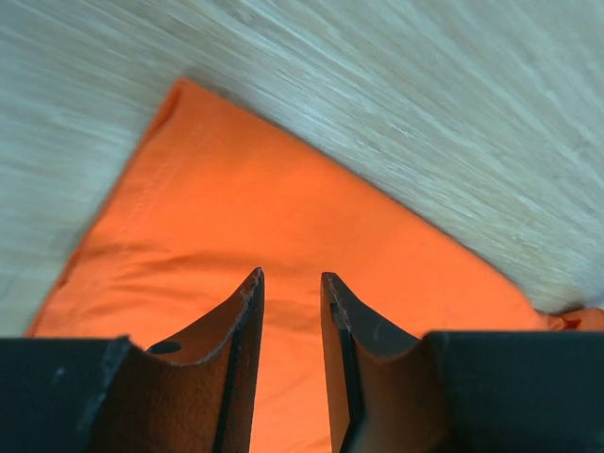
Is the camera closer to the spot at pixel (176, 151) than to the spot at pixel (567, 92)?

Yes

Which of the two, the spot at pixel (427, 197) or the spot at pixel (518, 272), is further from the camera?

The spot at pixel (518, 272)

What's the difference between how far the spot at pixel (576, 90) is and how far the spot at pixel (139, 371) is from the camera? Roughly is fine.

Approximately 20 centimetres

